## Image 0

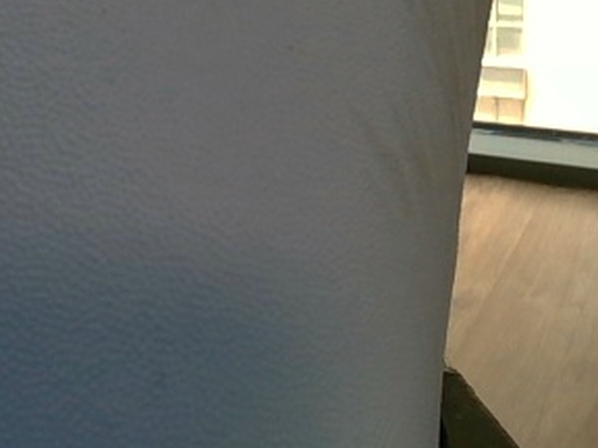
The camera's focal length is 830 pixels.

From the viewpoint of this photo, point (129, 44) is 63 mm away.
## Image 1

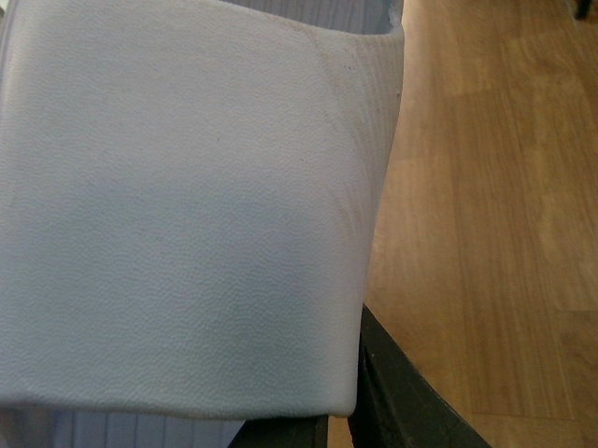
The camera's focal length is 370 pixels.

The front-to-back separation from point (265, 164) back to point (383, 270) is 494 mm.
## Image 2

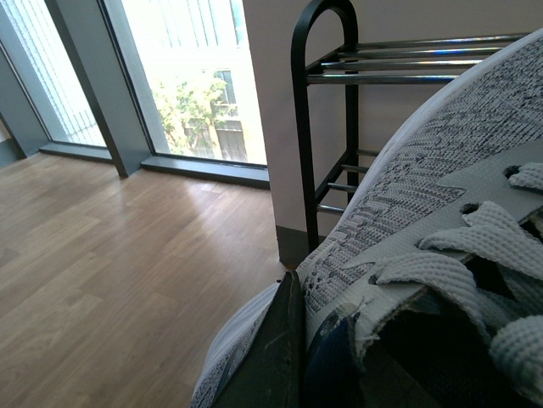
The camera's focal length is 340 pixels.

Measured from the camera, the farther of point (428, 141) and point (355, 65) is point (355, 65).
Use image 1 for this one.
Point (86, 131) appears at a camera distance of 60 mm.
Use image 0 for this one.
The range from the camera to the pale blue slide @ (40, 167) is 62 mm.
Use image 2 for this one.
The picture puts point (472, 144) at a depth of 96 mm.
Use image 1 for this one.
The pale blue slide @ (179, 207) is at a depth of 59 mm.
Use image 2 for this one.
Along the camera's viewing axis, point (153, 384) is 801 mm out.
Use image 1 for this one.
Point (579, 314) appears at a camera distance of 448 mm.
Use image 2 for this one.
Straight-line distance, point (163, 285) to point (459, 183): 1114 mm.
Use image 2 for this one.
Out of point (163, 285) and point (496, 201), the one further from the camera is point (163, 285).
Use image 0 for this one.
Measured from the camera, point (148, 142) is 63 mm away.
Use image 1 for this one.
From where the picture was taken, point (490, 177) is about 575 mm away.
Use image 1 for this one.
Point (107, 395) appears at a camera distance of 57 mm.
